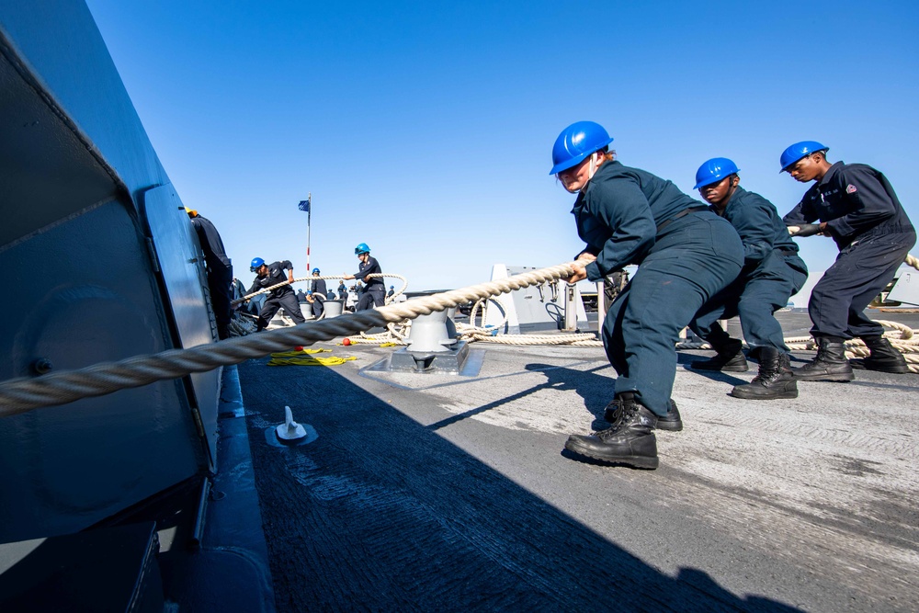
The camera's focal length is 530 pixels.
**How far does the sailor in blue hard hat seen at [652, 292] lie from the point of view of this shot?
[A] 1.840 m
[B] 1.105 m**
A

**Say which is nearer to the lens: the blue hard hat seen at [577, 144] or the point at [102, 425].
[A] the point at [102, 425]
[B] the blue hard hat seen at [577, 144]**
A

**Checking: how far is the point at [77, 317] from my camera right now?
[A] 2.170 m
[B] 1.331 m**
B

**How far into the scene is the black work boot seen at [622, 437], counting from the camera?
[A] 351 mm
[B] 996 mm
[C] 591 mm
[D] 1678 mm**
D

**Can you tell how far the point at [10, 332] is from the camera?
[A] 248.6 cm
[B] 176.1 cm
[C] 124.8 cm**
C

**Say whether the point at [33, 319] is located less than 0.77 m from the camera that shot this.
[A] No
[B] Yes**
A

